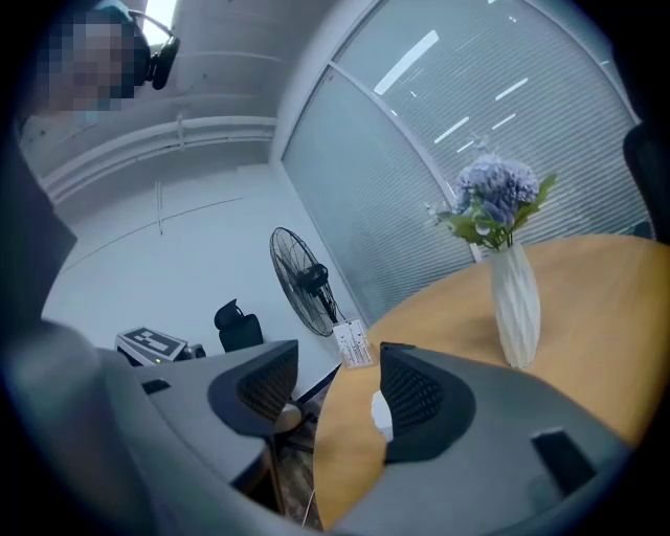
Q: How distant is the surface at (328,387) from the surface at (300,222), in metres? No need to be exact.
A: Estimated: 1.7 m.
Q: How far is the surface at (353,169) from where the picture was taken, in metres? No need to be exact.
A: About 1.0 m.
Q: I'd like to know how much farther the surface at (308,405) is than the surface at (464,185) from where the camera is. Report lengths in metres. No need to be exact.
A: About 1.1 m.
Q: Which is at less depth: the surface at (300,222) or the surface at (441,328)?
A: The closer one is the surface at (441,328).
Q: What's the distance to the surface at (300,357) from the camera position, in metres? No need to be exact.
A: Its depth is about 1.4 m.
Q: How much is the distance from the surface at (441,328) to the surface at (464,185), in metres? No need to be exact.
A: I'd say 0.4 m.
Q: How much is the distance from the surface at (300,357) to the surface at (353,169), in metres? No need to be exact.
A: Just about 1.7 m.
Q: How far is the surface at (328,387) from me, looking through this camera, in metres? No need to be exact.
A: Its depth is about 1.4 m.
